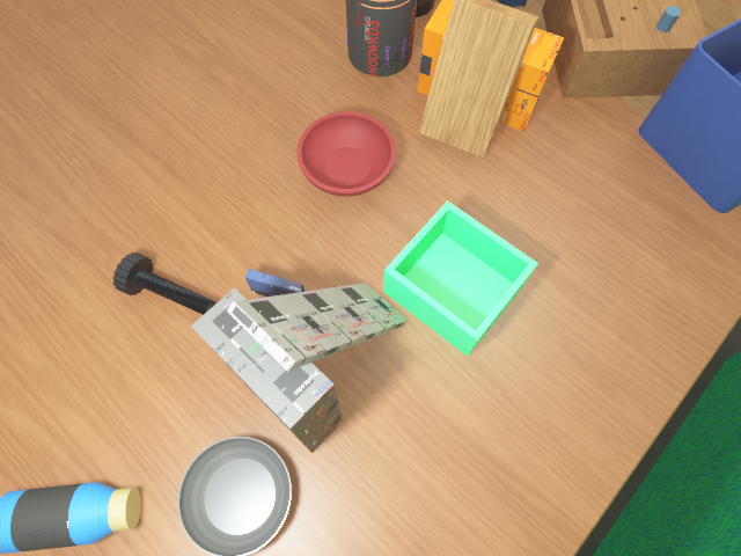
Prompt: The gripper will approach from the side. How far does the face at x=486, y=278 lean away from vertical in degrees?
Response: ~90°

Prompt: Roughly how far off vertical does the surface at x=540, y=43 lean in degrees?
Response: ~90°

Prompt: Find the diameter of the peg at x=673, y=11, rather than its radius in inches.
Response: ~0.6 inches

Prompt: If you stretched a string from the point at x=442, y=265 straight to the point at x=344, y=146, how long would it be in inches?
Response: ~6.7 inches

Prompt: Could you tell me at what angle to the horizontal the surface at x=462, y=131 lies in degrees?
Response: ~67°

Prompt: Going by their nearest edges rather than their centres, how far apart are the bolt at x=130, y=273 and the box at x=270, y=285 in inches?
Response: ~1.3 inches

